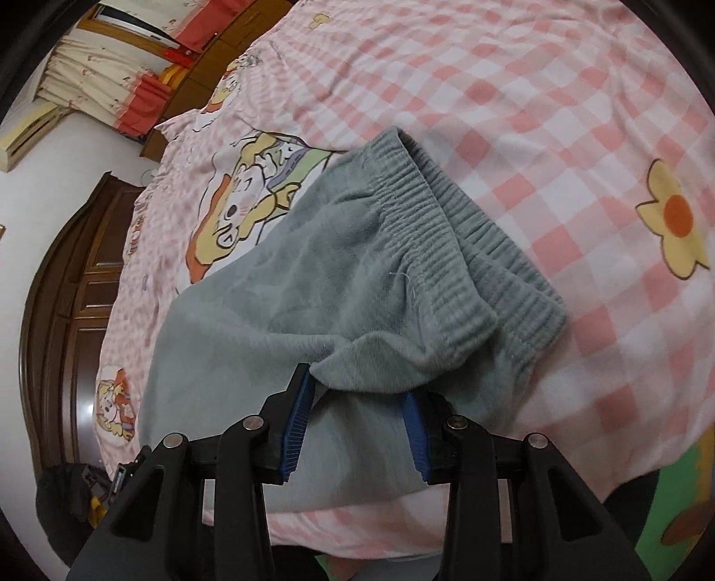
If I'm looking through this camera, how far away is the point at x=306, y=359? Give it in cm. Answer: Roughly 13.5 cm
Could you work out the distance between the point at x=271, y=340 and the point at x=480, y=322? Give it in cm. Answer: Roughly 11.0 cm
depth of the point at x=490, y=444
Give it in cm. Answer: Roughly 6.5 cm
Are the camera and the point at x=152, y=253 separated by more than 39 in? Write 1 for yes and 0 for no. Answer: 0
